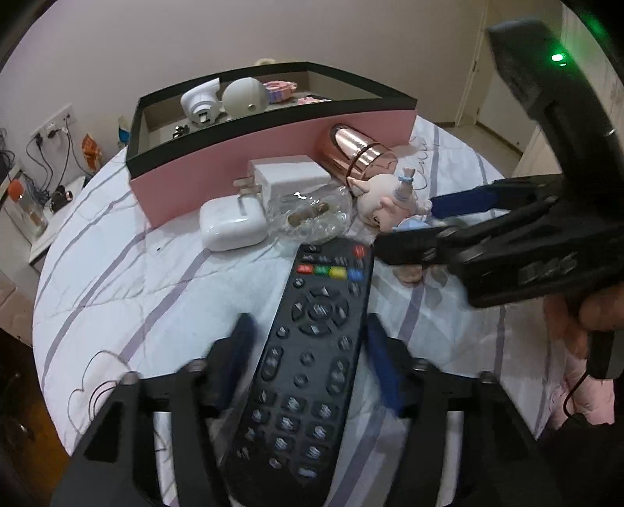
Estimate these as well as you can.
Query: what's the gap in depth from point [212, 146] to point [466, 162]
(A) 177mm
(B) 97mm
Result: (B) 97mm
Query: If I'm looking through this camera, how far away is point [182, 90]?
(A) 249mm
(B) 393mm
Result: (A) 249mm
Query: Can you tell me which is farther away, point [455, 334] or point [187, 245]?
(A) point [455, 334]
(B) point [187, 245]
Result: (B) point [187, 245]
